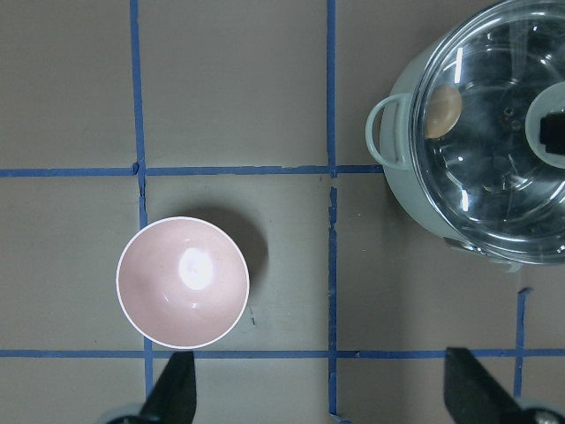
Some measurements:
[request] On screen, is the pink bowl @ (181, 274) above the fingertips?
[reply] Yes
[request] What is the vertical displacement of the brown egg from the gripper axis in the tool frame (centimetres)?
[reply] Up: 14.3 cm
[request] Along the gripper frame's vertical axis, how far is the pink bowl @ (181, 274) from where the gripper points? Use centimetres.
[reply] Down: 5.9 cm
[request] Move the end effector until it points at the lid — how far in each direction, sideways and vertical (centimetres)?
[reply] Right: 22.0 cm / up: 6.2 cm
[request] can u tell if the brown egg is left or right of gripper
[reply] Right
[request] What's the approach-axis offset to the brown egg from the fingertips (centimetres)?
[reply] Roughly 28.7 cm
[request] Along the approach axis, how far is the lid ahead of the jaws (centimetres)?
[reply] Roughly 31.2 cm
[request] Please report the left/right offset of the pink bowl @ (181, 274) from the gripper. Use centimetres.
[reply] Left: 14.6 cm
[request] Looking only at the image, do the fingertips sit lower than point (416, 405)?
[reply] No
